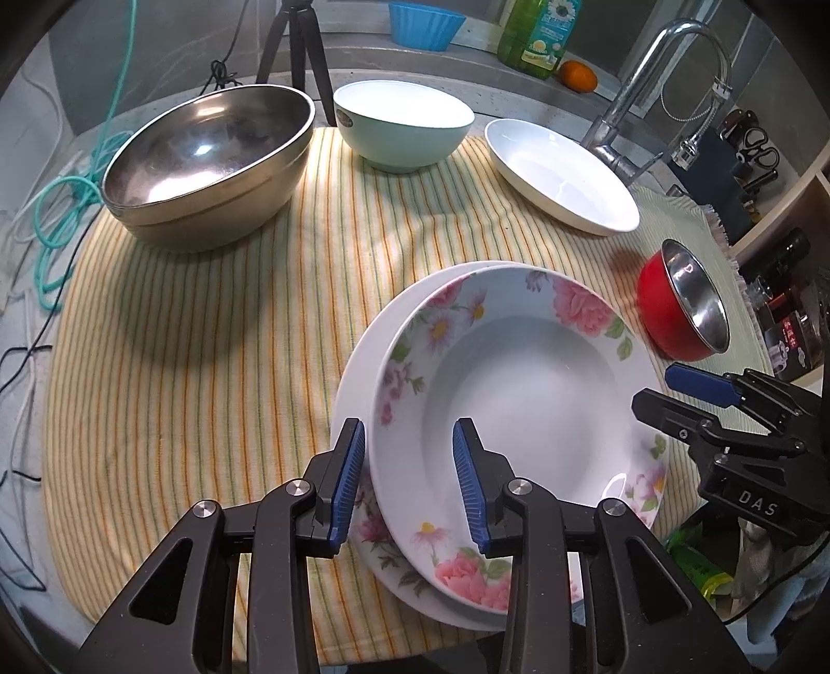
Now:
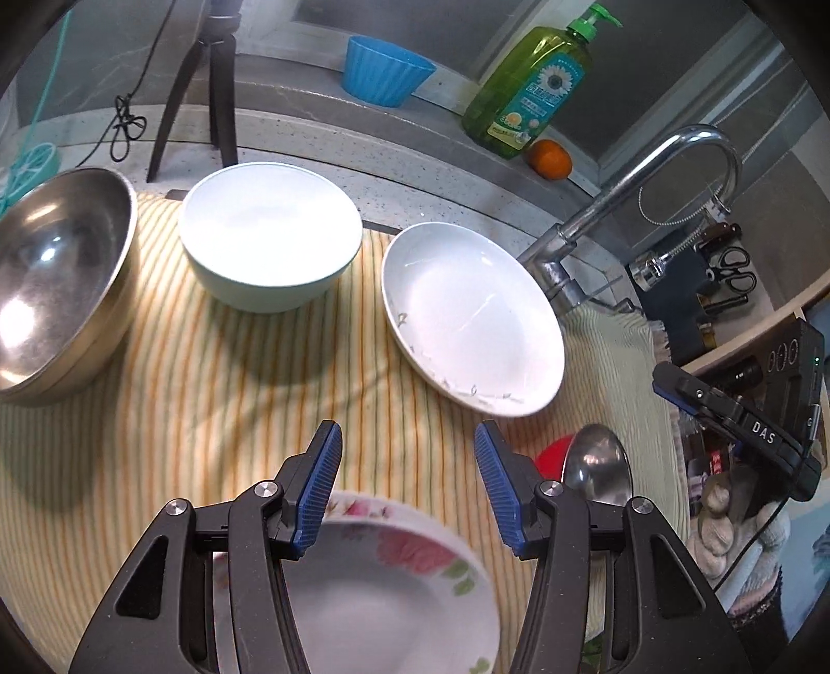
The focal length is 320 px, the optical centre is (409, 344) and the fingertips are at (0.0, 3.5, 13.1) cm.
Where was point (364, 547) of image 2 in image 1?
[543, 301]
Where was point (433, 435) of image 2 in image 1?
[559, 250]
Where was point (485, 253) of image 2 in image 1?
[552, 139]
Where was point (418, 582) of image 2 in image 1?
[587, 344]
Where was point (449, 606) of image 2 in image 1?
[616, 370]
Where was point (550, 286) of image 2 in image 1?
[608, 163]
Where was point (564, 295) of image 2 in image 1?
[621, 169]
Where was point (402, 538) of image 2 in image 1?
[570, 289]
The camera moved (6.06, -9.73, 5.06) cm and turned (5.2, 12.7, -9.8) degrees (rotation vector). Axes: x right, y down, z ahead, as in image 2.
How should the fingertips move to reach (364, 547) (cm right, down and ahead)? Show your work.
In image 1: (543, 301)
Lens distortion: too large to triangulate
Depth ≈ 13.3 cm
Right of the camera ≈ -2.2 cm
Down from the camera ≈ 10.0 cm
Offset = (right, down, depth) - fingertips = (-2.2, 10.0, 13.3) - (0.0, 3.5, 13.1) = (-2.2, 6.5, 0.2) cm
Would closing now pinch that exact spot? no
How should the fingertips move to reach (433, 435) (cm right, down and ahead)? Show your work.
In image 1: (559, 250)
Lens distortion: too large to triangulate
Depth ≈ 20.7 cm
Right of the camera = (x - centre x) × depth / focal length = (433 - 409) × 20.7 / 320 = 1.6 cm
Down from the camera = (y - centre y) × depth / focal length = (435 - 344) × 20.7 / 320 = 5.9 cm
Offset = (right, down, depth) - fingertips = (1.6, 5.9, 20.7) - (0.0, 3.5, 13.1) = (1.6, 2.4, 7.6) cm
Would closing now pinch that exact spot? no
